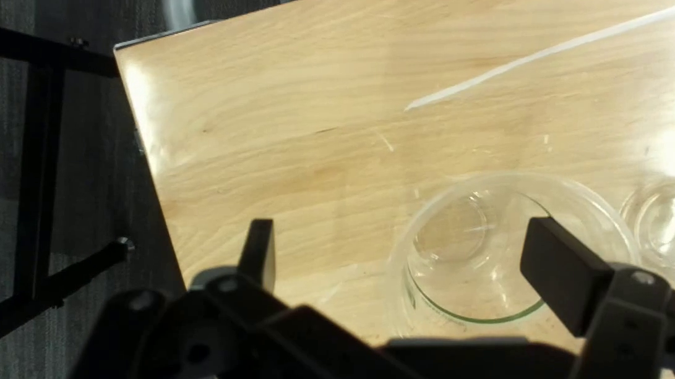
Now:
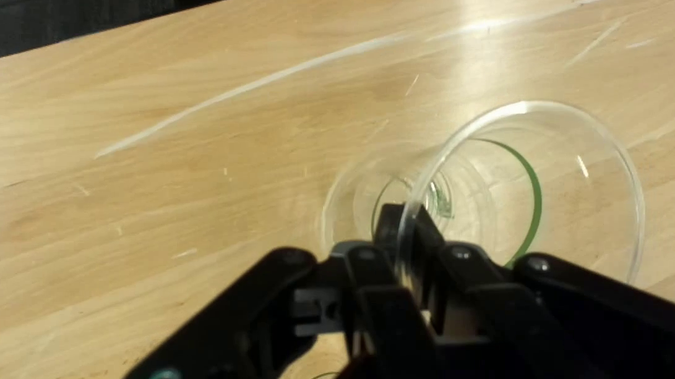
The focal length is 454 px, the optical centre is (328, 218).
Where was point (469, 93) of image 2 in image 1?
out of view
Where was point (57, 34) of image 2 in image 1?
out of view
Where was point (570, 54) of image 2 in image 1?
out of view
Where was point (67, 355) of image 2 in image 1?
[345, 313]
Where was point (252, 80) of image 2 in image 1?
[604, 28]
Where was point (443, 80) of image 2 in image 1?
out of view
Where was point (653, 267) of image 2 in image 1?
out of view
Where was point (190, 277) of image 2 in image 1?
[480, 255]
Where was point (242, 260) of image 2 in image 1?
hidden
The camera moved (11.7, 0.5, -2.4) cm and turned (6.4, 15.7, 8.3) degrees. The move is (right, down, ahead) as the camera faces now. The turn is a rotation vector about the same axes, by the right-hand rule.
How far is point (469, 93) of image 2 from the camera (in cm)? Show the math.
In image 1: out of view, so can't triangulate
Depth ≈ 35.8 cm
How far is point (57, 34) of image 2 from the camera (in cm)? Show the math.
In image 1: out of view, so can't triangulate
Depth ≈ 31.2 cm
